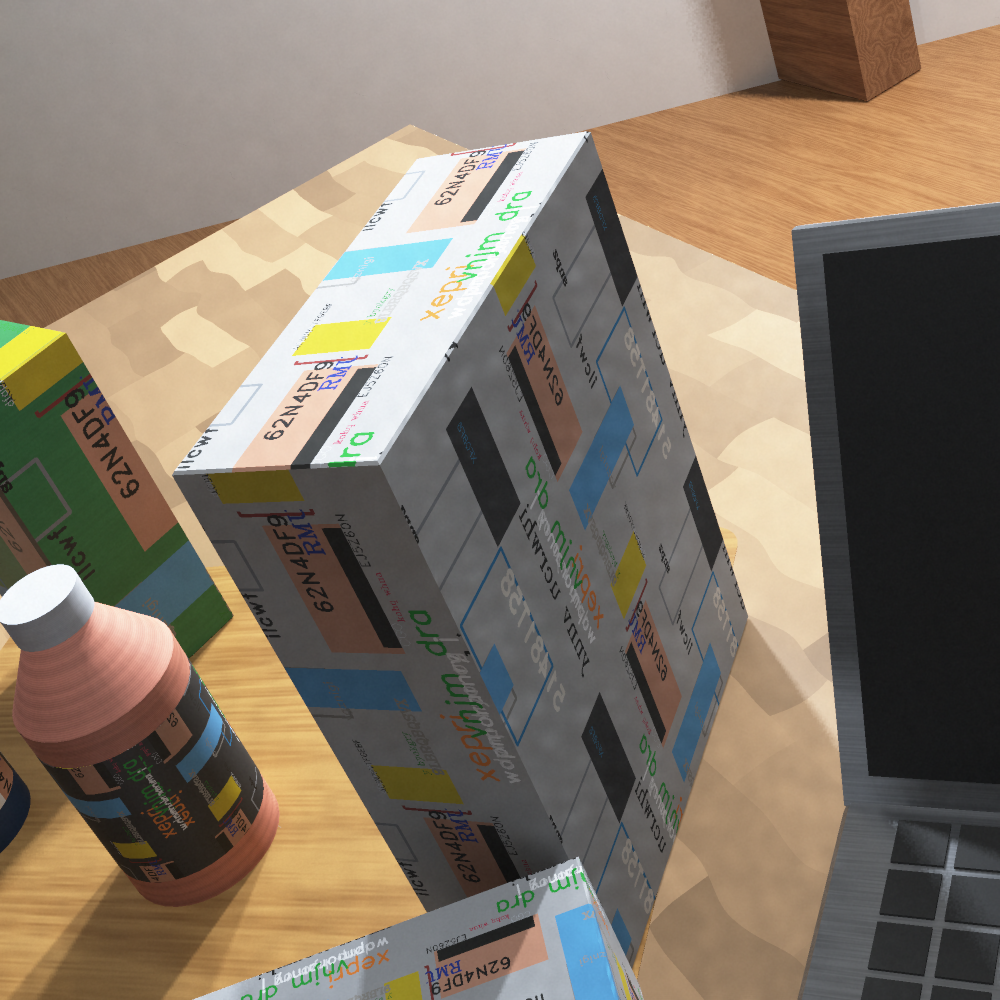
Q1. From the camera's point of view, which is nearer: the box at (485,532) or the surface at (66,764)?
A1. The box at (485,532) is nearer.

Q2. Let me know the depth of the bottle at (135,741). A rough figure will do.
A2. The bottle at (135,741) sits about 516 millimetres away.

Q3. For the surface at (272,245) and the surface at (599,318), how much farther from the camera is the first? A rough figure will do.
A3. That's about 570 millimetres.

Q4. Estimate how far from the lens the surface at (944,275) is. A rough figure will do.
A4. 430 millimetres from the camera.

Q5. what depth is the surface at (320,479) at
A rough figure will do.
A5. 363 millimetres, roughly.

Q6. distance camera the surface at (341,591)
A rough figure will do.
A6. Estimated at 389 millimetres.

